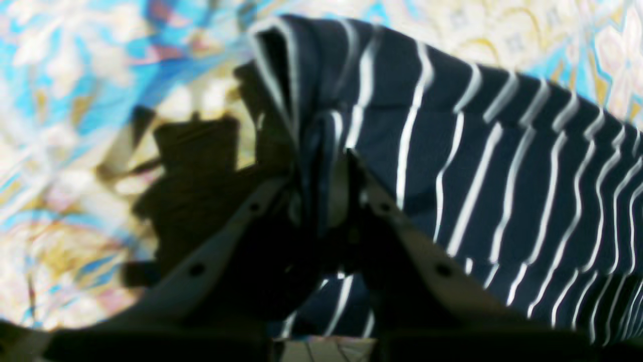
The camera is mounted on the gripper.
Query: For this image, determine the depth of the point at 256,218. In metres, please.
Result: Approx. 0.082 m.
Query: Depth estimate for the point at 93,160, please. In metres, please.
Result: Approx. 0.118 m.
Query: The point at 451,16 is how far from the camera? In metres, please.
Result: Approx. 0.138 m.
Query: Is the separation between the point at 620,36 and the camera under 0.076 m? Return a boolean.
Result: False
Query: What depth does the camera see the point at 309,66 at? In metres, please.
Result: Approx. 0.112 m.
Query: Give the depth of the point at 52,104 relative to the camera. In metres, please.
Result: Approx. 0.109 m.
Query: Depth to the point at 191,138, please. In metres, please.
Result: Approx. 0.124 m.
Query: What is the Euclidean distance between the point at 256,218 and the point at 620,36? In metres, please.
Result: Approx. 0.246 m.
